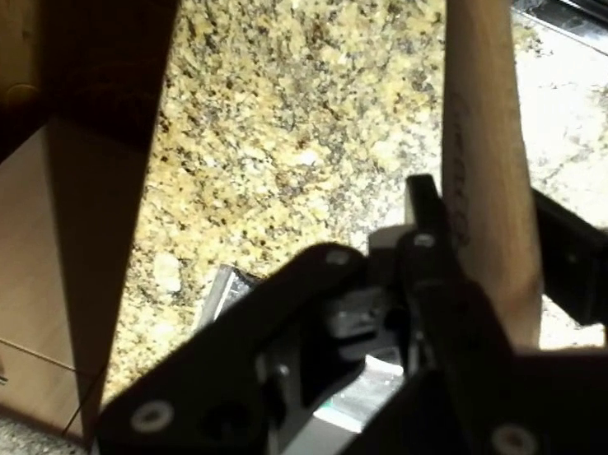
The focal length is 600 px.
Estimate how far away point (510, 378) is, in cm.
8.0
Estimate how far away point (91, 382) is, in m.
1.20
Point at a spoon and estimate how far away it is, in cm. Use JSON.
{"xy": [480, 69], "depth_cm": 14.7}
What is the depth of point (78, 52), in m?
1.55
